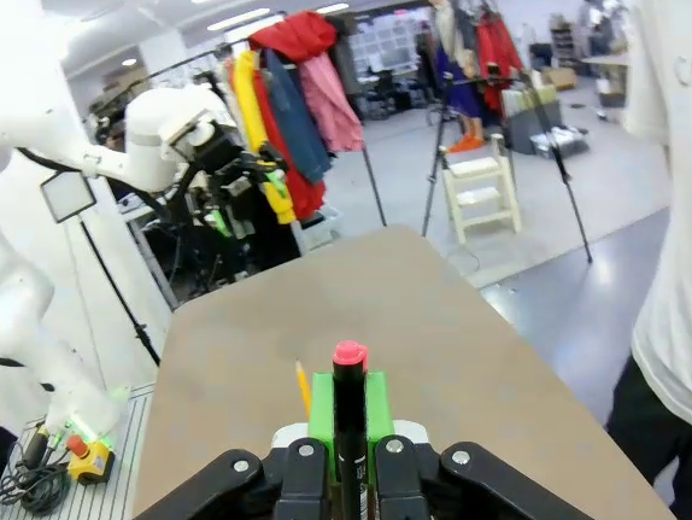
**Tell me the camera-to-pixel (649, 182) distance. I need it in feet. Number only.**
9.1

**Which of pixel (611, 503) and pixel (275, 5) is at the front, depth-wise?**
pixel (611, 503)

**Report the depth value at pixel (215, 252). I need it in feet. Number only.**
10.8

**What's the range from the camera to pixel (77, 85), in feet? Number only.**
15.8

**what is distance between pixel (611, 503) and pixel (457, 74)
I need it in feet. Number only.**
14.6

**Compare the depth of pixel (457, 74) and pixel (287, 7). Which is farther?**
pixel (287, 7)

